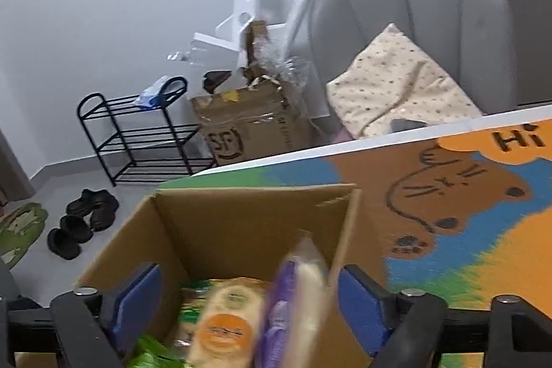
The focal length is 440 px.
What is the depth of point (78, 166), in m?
2.733
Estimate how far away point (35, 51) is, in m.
2.349
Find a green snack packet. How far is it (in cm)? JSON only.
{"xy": [153, 365], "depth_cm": 26.3}
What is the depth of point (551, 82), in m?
1.697
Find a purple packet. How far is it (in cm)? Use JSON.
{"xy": [271, 347], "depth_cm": 23.3}
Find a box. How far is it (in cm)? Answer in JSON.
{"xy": [258, 120], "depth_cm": 182.8}
